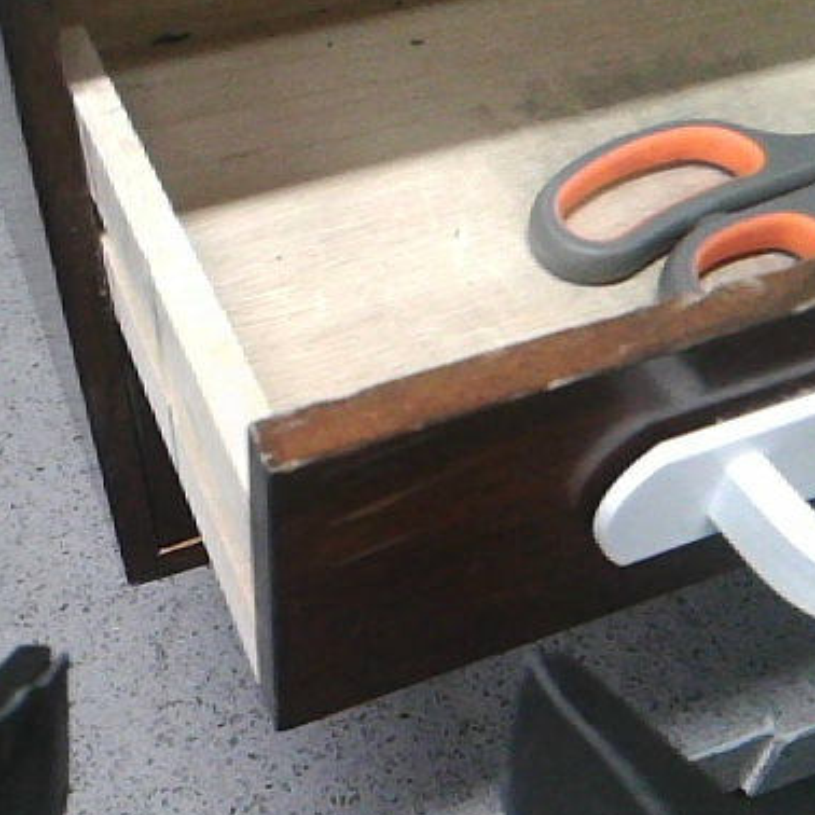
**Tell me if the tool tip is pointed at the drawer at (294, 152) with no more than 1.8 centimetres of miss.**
no

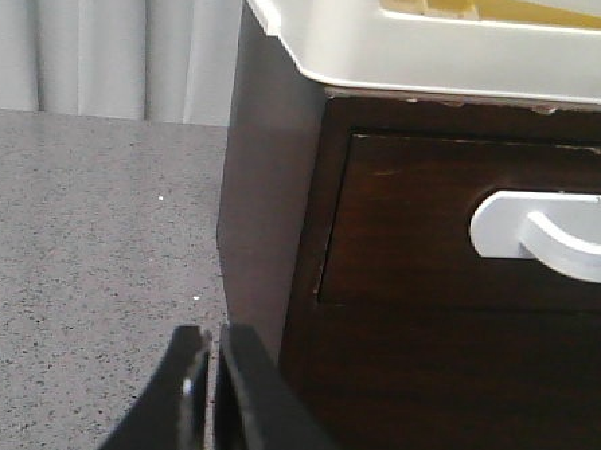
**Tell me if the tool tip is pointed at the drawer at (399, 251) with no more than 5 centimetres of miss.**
no

